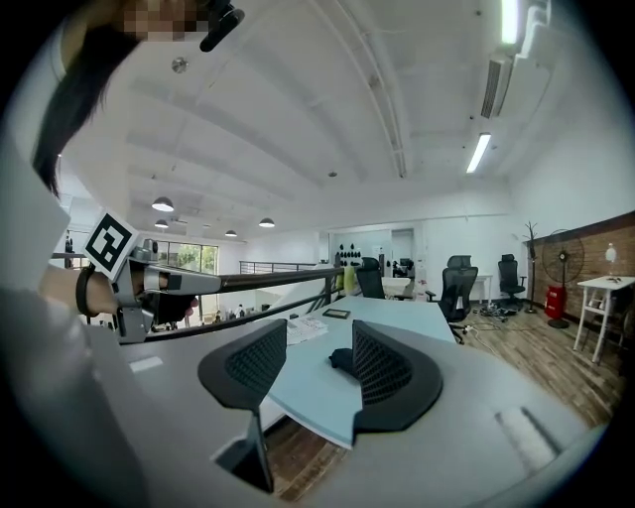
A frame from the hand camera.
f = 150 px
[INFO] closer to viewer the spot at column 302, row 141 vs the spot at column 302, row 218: spot at column 302, row 141
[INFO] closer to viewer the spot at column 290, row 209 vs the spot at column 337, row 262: spot at column 337, row 262
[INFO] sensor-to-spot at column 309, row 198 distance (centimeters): 507
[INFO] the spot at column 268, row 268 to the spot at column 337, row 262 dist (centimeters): 286
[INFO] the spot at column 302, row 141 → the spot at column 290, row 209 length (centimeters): 295
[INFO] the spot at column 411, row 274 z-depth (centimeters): 519
